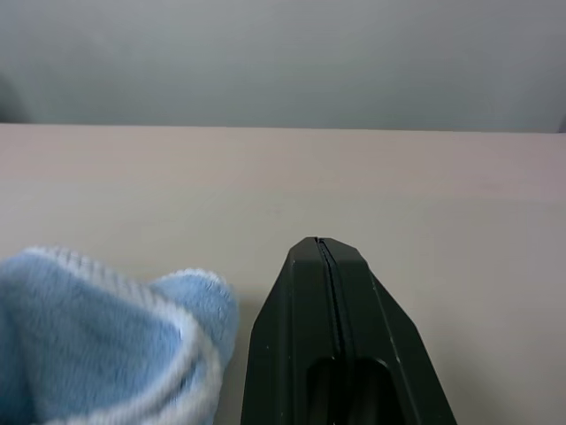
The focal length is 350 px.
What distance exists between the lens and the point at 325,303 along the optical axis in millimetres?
66

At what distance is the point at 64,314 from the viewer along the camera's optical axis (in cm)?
12.1

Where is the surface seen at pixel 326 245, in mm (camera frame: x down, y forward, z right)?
(8, 84, 12)

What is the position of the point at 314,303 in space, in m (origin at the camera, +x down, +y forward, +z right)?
(0.017, 0.065, 0.007)

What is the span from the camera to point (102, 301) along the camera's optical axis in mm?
125

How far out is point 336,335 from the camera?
0.062 metres

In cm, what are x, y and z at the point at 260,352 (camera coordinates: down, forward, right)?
(2.4, 6.0, -0.3)

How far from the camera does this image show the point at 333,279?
0.071 metres

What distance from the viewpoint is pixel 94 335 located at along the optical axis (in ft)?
0.402

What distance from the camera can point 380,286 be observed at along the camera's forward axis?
0.230 feet

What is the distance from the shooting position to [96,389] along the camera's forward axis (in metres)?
0.113

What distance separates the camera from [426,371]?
0.189 ft
